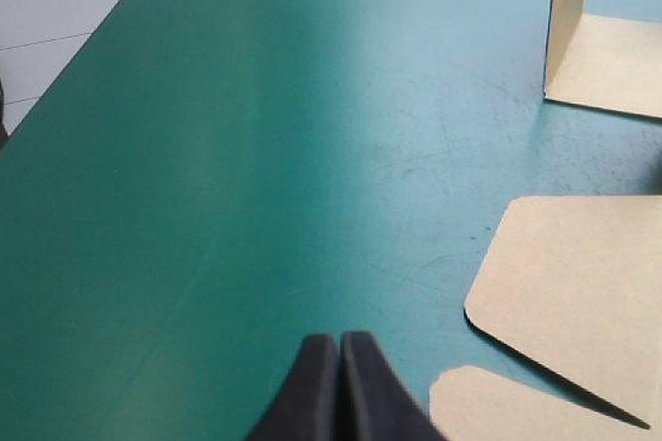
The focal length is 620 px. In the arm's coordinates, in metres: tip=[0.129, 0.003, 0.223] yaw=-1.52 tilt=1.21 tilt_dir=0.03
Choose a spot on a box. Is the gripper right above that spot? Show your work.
Box: pixel (603, 310)
Spot straight below the gripper: below the picture
Offset right in the picture ≈ 0.155 m
Offset up in the picture ≈ 0.156 m
Picture right, in the arm's axes = (cos(yaw), sin(yaw)) = (cos(-1.52), sin(-1.52)) = (0.051, -0.999)
Picture up, in the arm's axes = (-sin(yaw), cos(yaw)) = (0.999, 0.051)
Move = offset right × picture right + offset up × picture up = 0.155 × (0.051, -0.999) + 0.156 × (0.999, 0.051) = (0.164, -0.147) m
New position = tip + move = (0.129, 0.003) + (0.164, -0.147) = (0.293, -0.144) m
Distance to move = √(0.164² + (-0.147)²) = 0.220 m
Lined up (within 0.02 m)? 0.220 ≥ 0.02, so no
